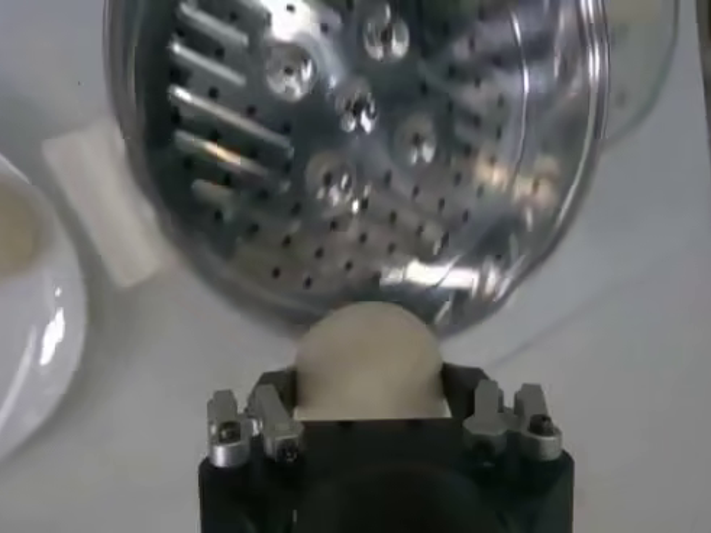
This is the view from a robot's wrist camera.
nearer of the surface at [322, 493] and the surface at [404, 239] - The surface at [322, 493].
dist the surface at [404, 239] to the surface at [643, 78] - 465 mm.
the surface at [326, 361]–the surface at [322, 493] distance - 98 mm.
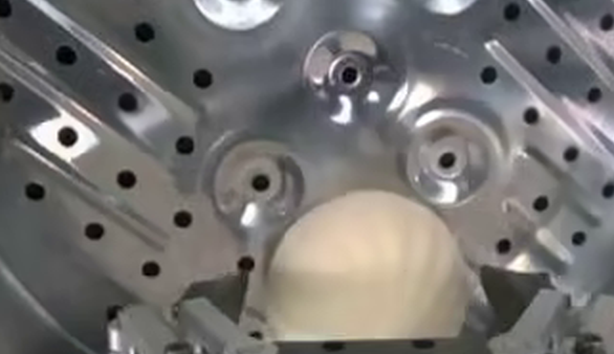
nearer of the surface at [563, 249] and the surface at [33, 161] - The surface at [33, 161].
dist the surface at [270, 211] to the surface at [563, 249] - 125 mm.
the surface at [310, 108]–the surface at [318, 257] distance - 55 mm.
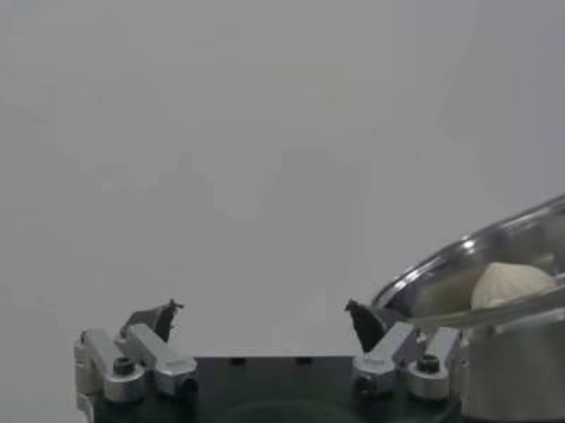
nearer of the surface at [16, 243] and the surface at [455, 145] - The surface at [16, 243].
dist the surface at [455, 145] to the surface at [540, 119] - 160 mm.
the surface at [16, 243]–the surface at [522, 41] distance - 862 mm.
